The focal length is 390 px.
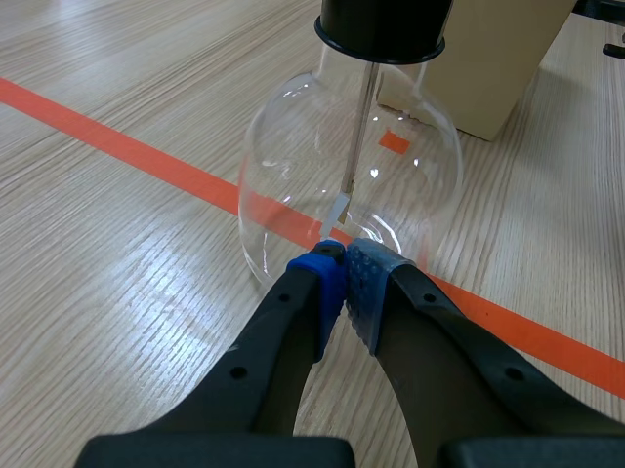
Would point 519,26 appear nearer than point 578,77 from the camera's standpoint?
Yes

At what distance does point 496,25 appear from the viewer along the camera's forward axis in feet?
0.787

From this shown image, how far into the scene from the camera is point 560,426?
2.15 inches

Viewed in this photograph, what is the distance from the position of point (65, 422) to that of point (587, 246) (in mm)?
286

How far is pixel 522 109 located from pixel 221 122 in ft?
0.844

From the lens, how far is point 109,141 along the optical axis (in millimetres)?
244

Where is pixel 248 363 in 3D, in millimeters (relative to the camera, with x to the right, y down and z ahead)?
(-12, 22, 68)

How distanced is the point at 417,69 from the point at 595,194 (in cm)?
22.9

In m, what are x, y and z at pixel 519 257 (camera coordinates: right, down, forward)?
(0.118, 0.009, 0.222)

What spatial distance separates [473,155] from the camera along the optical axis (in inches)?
11.06

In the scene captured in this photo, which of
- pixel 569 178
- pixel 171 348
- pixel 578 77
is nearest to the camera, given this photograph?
pixel 171 348

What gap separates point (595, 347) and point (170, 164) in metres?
0.255

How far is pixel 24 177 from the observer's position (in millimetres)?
217

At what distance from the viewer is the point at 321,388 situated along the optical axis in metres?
0.162

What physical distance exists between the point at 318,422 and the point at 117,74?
0.292 metres

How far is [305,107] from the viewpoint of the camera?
0.130 metres

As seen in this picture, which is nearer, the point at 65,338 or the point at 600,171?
the point at 65,338

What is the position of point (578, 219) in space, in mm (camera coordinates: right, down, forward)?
(172, -15, 249)

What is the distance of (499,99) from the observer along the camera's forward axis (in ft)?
0.882

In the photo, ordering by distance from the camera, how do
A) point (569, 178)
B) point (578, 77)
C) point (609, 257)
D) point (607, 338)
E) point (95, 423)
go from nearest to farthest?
point (95, 423) → point (607, 338) → point (609, 257) → point (569, 178) → point (578, 77)

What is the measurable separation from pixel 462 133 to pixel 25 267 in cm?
29.5

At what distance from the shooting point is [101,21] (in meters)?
0.347
